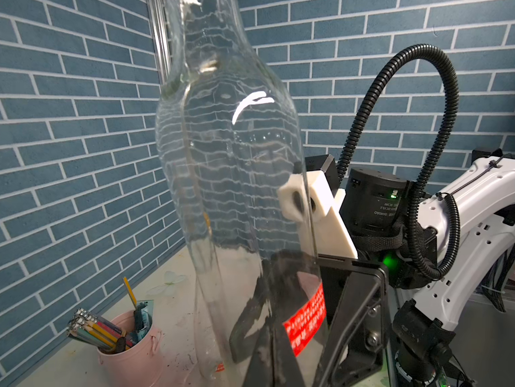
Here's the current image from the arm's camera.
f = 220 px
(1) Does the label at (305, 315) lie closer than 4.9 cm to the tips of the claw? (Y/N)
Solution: Y
